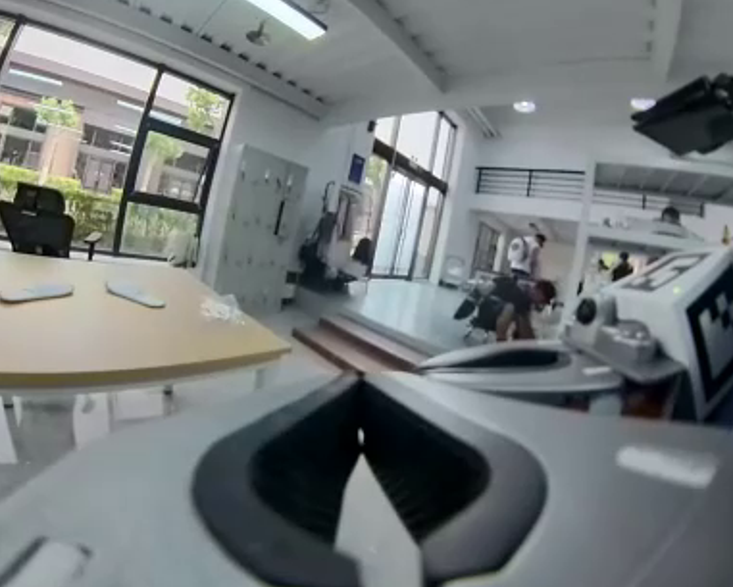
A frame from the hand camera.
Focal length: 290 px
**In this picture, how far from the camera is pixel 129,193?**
232.0 centimeters

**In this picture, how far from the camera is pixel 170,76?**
214.3 centimeters

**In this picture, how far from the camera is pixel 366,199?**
442.3 centimeters

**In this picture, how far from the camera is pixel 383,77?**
244.7 centimeters

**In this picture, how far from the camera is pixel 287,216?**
309.0 centimeters

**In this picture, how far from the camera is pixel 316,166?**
363.1 centimeters

